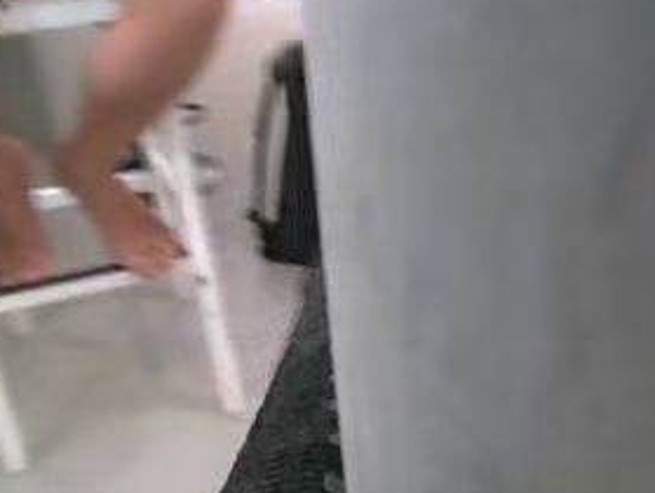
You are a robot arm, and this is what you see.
**Question:** From where this photo was taken, how far away is the spot at pixel (x=404, y=336)?
**Answer:** It's 5.6 cm away.

**Question:** What's the camera's distance to the spot at pixel (x=412, y=329)?
**Answer:** Around 5.5 cm.

**Question:** How far is the spot at pixel (x=374, y=203) away from the spot at pixel (x=581, y=134)?
**Answer:** Looks like 1.4 cm.

**Question:** How far off is the spot at pixel (x=374, y=203) from whoever took this picture?
**Answer:** About 5.4 cm.

